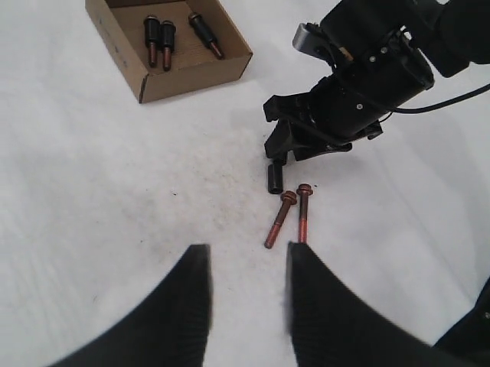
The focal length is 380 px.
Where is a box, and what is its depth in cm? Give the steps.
Position in the image: (196, 72)
Endpoints: (109, 51), (251, 51)
Apparent size = 251 − 109 = 142 px
Physical size ≈ 17.2 cm
Depth = focal length × physical size ÷ apparent size = 380 × 17.2 ÷ 142 = 46.0 cm
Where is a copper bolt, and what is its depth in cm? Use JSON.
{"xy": [288, 198], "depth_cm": 44.4}
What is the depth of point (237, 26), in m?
0.573
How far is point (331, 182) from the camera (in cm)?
49.4
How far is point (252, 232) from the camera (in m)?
0.418
